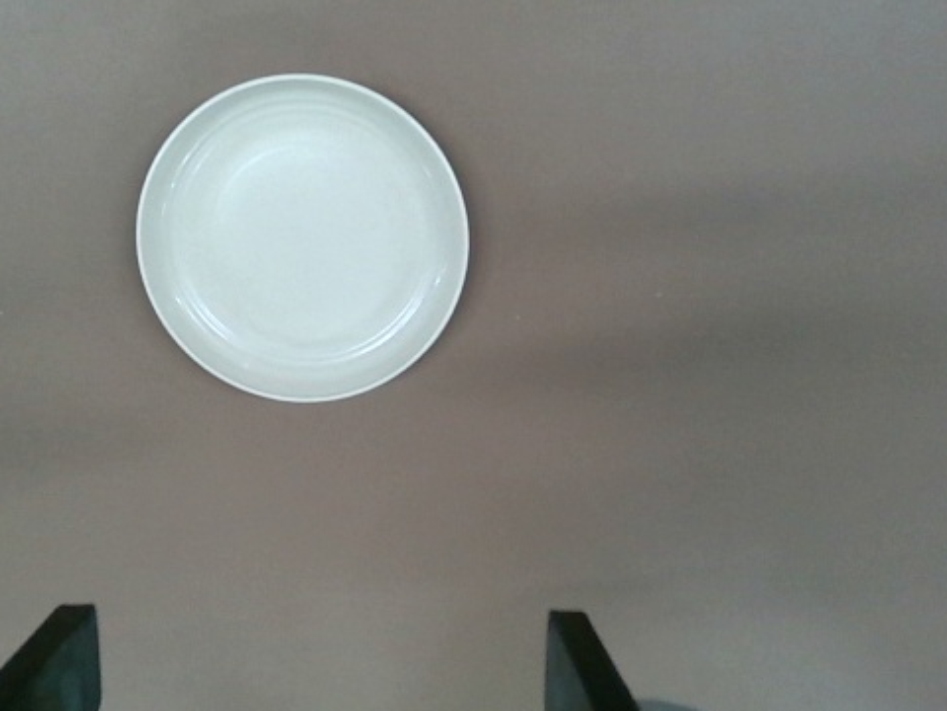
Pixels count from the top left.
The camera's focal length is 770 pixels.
Measured across, the plate comes to 0.198 m.
